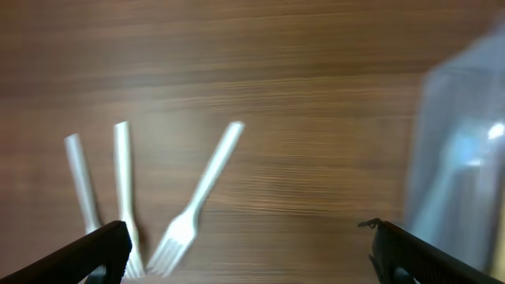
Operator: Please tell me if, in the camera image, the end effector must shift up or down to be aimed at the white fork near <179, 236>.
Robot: Down.
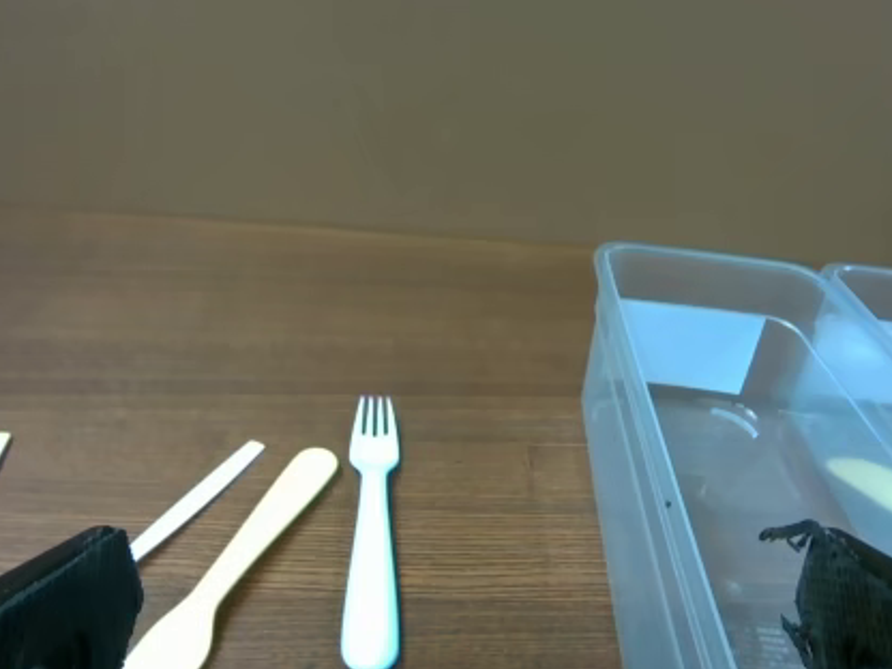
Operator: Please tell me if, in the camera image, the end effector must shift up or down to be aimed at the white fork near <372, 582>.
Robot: Down.
